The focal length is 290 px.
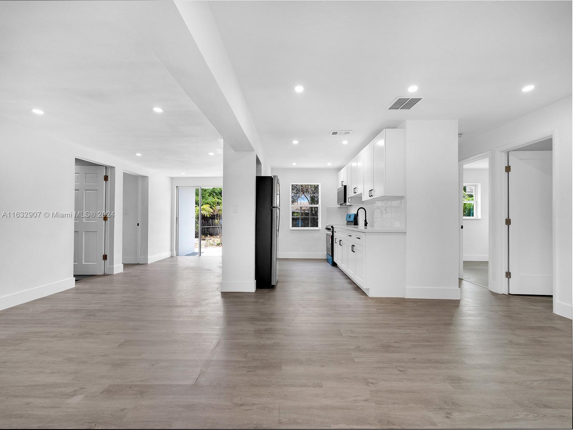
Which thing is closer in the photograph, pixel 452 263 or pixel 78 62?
pixel 78 62

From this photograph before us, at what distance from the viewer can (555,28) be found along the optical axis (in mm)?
2062

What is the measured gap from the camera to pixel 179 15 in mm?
1421

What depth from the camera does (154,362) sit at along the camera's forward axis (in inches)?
85.0

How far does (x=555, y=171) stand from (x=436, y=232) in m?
1.45

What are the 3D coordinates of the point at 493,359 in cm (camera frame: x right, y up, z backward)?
(157, -110, -222)

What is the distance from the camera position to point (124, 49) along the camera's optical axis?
86.7 inches

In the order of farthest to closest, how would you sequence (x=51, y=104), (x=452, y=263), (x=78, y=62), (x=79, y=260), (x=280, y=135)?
(x=79, y=260) > (x=280, y=135) > (x=452, y=263) > (x=51, y=104) > (x=78, y=62)

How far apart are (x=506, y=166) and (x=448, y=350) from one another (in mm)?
3225

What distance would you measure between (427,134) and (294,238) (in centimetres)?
474

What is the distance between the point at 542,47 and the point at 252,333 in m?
3.36

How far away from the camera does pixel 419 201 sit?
3904 millimetres

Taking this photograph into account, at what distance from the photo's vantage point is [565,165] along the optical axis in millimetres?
3295

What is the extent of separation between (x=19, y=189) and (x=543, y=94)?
20.9 ft

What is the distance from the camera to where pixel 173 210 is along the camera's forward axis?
8.77m

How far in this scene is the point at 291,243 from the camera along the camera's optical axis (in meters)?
8.01

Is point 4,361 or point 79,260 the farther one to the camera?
point 79,260

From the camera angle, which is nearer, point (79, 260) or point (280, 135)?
point (280, 135)

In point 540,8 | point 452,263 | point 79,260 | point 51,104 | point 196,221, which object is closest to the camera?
point 540,8

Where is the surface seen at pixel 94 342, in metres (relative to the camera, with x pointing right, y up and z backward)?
(-1.65, -1.10, -2.52)

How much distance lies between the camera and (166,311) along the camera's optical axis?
3.39 m

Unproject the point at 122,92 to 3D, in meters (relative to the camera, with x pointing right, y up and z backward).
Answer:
(-1.64, 1.23, -2.93)

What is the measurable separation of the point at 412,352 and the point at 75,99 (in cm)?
404
